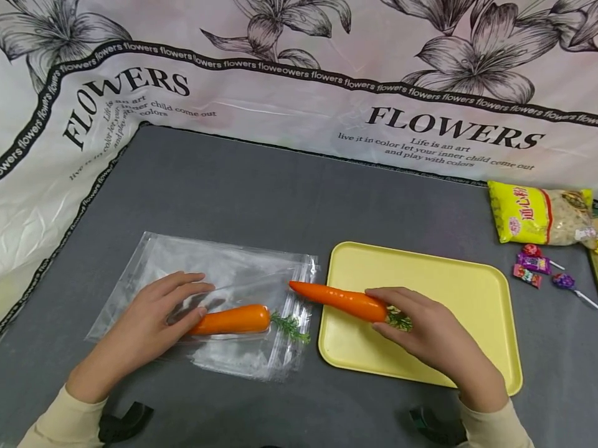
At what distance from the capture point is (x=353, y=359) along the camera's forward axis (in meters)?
0.455

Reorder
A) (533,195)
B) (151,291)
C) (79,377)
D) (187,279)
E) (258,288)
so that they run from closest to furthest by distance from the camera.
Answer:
(79,377) < (151,291) < (187,279) < (258,288) < (533,195)

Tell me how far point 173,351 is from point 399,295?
339mm

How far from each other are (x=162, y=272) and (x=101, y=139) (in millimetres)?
273

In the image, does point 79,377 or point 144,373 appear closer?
point 79,377

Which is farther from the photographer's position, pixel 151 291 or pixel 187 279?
pixel 187 279

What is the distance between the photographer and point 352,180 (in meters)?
0.620

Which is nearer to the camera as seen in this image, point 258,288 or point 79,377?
point 79,377

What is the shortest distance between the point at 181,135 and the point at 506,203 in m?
0.671

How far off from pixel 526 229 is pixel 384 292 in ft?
1.134

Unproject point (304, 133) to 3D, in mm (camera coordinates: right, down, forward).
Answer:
(11, -199, 605)

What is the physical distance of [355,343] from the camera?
0.465 metres

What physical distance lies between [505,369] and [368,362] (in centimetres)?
20.8

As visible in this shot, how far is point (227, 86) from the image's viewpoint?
529 millimetres

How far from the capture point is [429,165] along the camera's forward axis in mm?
632

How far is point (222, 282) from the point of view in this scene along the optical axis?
47.3 cm

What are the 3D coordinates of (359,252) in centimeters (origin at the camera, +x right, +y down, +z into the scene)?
(10.3, 5.5, 51.7)

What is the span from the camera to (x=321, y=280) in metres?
0.504

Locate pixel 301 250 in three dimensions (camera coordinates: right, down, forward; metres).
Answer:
(0.005, 0.052, 0.530)

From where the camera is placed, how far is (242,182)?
0.592 metres

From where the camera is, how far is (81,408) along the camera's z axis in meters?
0.305

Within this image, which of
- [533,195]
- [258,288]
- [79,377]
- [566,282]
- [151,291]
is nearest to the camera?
[79,377]

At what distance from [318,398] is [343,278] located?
7.68 inches
